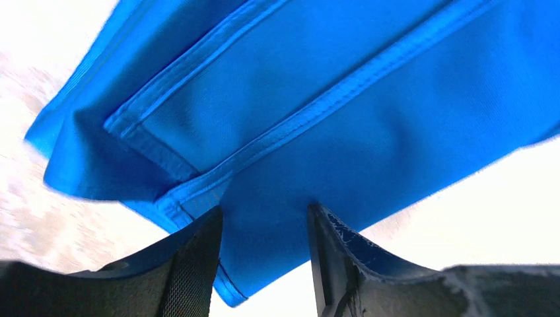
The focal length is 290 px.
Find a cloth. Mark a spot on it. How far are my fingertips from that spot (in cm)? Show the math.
Where the fingertips would meet: at (269, 209), depth ~ 14.8 cm
Cloth: at (263, 107), depth ~ 12.5 cm
Forward = object depth - fingertip depth = 12.5 - 14.8 = -2.3 cm
Right of the fingertips ~ -0.2 cm
Down from the fingertips ~ -4.9 cm
Distance = sqrt(forward**2 + right**2 + down**2) = sqrt((-2.3)**2 + (-0.2)**2 + (-4.9)**2) = 5.4 cm
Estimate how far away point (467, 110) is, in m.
0.123
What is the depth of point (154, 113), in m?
0.126
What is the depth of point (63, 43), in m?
0.120
